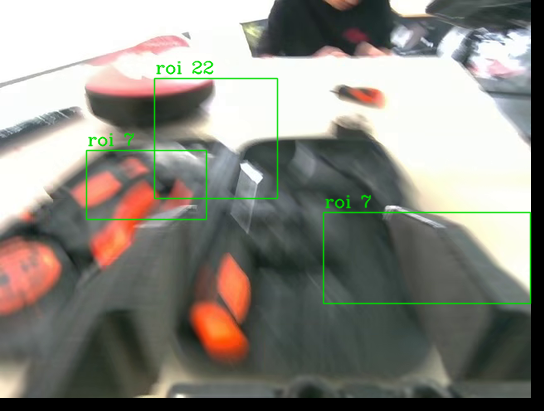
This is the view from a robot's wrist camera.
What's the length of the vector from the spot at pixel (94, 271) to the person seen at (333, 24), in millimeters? 1047 millimetres
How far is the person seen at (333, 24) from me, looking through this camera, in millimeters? 1004 millimetres
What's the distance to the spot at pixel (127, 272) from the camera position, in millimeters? 69 millimetres
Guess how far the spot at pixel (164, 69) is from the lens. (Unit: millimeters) 476 millimetres
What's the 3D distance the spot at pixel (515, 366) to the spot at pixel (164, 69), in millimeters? 509 millimetres
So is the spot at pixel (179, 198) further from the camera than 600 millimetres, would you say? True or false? false
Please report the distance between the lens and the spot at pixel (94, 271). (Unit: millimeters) 197 millimetres
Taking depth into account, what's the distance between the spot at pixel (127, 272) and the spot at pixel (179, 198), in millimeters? 191 millimetres
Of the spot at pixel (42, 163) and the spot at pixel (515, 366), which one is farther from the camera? the spot at pixel (42, 163)
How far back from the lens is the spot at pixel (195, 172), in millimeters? 288 millimetres
